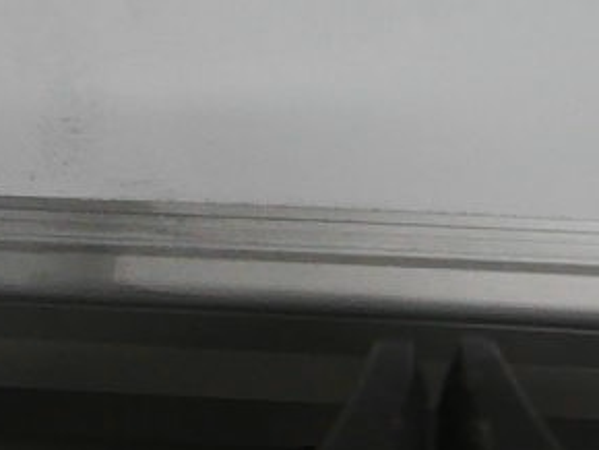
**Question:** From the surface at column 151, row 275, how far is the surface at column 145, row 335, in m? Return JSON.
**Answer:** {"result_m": 0.012}

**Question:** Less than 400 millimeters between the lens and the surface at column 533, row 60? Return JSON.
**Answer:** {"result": true}

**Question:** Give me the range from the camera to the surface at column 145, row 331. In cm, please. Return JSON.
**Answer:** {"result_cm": 21.5}

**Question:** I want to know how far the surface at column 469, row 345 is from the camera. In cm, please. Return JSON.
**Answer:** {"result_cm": 11.4}

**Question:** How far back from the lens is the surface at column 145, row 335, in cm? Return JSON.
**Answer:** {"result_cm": 21.5}

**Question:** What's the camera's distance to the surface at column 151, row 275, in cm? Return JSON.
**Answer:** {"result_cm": 21.4}

